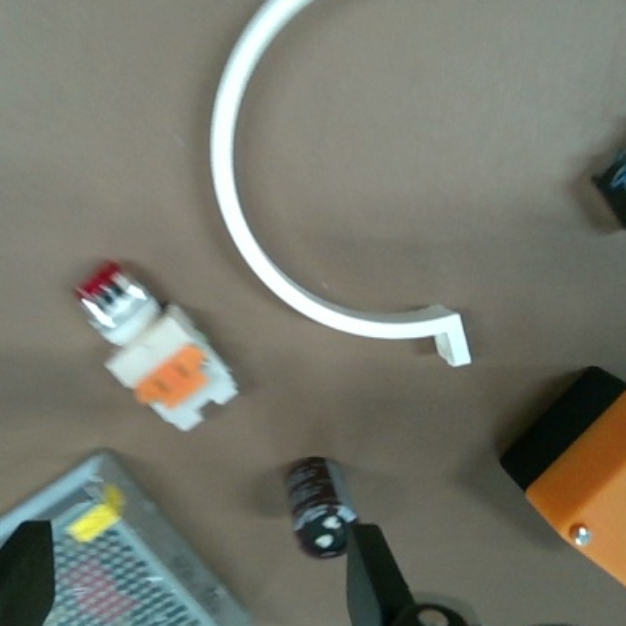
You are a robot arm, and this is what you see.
the white-and-orange push button width across: 41mm
gripper opening for the capacitor: 27mm
which bigger the white-and-orange push button vs the capacitor: The white-and-orange push button
viewer distance to the white-and-orange push button: 273mm
